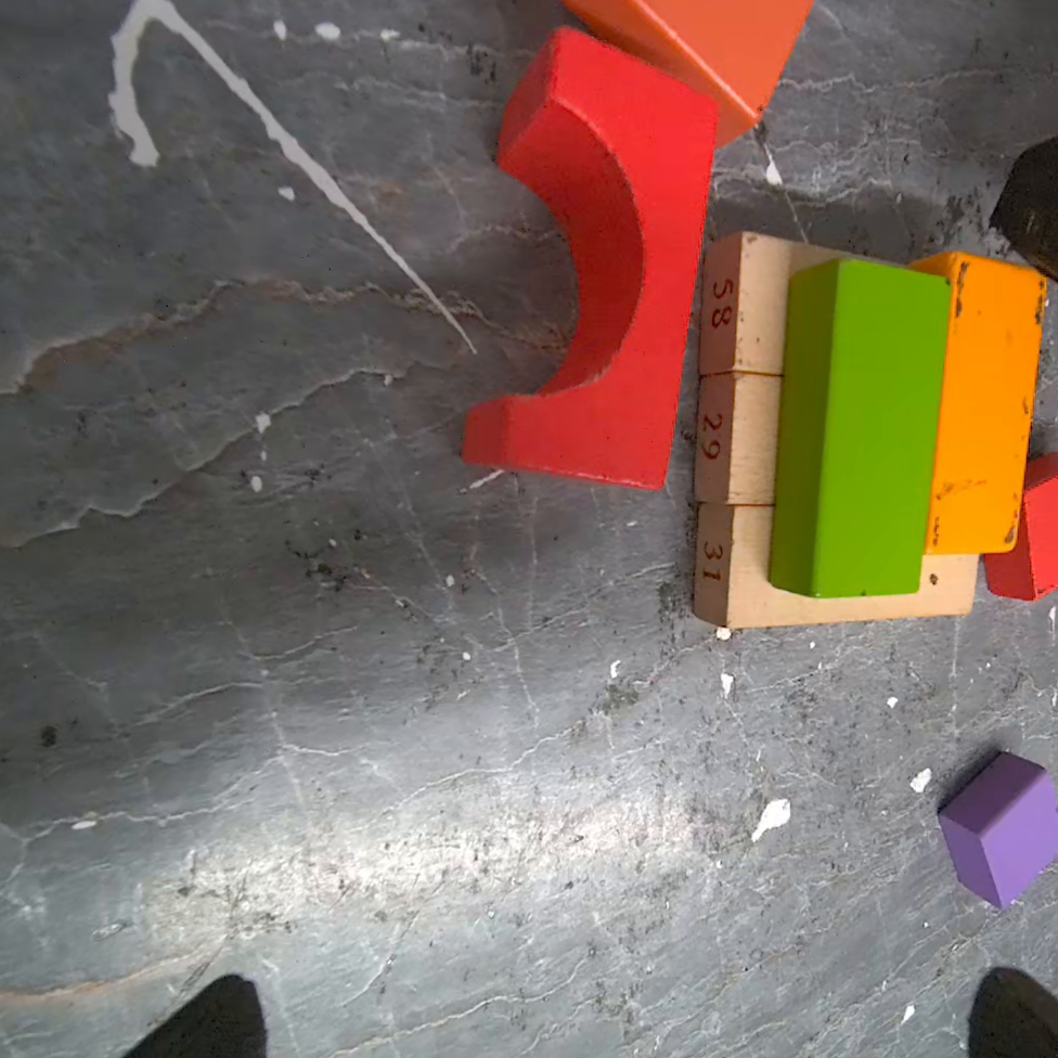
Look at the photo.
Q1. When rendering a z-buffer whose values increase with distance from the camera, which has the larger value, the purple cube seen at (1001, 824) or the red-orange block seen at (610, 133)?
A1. The purple cube.

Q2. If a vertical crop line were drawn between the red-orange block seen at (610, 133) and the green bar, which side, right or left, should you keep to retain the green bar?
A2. Right.

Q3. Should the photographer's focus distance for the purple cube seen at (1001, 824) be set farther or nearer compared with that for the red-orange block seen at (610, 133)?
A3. Farther.

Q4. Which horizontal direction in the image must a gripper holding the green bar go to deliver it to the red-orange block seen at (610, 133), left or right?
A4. Left.

